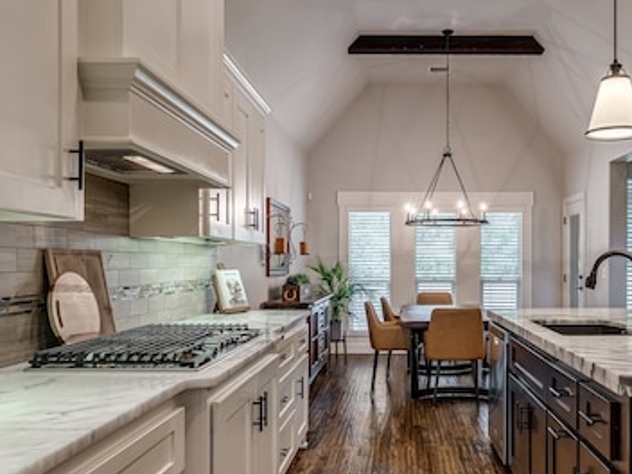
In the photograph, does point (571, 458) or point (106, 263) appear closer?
point (571, 458)

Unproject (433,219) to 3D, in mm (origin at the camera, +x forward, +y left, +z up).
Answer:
(6072, -1285, 180)

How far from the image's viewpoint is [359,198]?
798 centimetres

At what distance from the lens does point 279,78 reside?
5319 mm

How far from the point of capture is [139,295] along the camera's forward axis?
2855 mm

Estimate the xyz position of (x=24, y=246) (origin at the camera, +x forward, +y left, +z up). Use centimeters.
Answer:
(204, 91, -4)

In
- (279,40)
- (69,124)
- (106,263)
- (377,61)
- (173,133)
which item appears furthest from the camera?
(377,61)

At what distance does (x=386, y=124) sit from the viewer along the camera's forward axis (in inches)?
312

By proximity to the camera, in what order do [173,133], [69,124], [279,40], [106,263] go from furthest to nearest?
[279,40], [106,263], [173,133], [69,124]

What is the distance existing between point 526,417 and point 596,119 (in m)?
1.60

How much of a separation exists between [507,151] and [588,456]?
6.59 metres

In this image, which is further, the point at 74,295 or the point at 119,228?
the point at 119,228

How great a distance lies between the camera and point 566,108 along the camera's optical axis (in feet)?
20.7

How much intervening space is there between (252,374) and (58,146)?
37.9 inches

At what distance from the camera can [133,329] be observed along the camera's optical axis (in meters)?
2.60

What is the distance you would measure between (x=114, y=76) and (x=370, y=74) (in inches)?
243

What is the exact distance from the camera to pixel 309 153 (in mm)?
8089

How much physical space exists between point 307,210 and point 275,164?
6.29 ft

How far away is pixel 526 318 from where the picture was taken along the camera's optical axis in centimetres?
311

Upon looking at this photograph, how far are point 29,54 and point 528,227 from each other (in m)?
7.06

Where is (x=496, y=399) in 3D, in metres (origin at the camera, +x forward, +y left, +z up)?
(3.46, -1.16, -1.05)

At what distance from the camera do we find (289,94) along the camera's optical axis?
19.3 ft
